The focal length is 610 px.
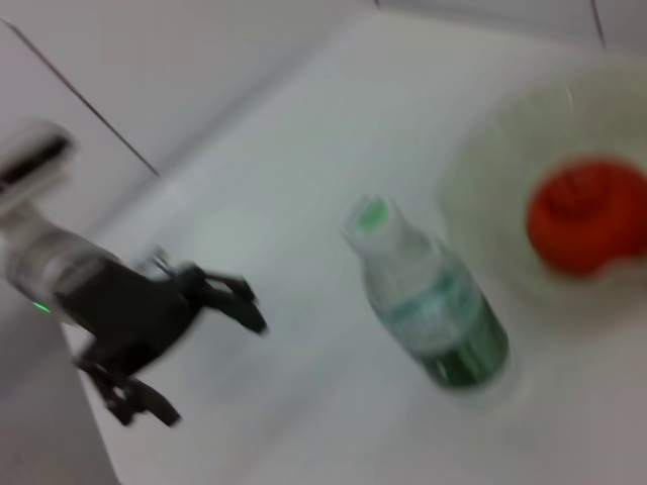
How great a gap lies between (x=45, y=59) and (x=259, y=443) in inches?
21.67

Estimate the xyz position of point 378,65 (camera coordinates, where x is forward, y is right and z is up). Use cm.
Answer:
(76.2, 6.0, 22.2)

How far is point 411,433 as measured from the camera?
1.344 ft

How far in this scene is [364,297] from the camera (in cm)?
51.4

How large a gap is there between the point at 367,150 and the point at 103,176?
0.394 m

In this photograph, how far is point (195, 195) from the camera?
0.775 meters

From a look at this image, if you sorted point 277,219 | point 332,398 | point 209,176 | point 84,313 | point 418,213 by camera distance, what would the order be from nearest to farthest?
point 84,313, point 332,398, point 418,213, point 277,219, point 209,176

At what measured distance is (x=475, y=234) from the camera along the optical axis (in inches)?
18.72

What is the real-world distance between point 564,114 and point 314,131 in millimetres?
322

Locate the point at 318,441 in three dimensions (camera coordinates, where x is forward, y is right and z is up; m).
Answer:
(0.443, -0.008, -0.142)

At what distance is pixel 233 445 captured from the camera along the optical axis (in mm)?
482

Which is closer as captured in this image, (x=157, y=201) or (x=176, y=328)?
(x=176, y=328)

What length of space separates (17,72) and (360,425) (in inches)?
23.59

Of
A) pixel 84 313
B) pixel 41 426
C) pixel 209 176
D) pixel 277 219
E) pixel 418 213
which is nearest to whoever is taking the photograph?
pixel 84 313

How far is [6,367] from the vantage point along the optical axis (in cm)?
86.9

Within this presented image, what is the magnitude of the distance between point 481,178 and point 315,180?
22.5 centimetres

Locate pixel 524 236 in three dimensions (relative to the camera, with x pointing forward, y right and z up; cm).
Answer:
(46.1, 14.6, 0.5)

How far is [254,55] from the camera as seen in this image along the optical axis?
866mm

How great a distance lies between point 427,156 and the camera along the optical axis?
1.969 ft

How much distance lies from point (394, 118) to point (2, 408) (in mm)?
704

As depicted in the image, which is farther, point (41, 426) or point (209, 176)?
point (41, 426)

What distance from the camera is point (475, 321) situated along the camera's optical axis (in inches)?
13.92

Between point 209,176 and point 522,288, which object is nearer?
point 522,288
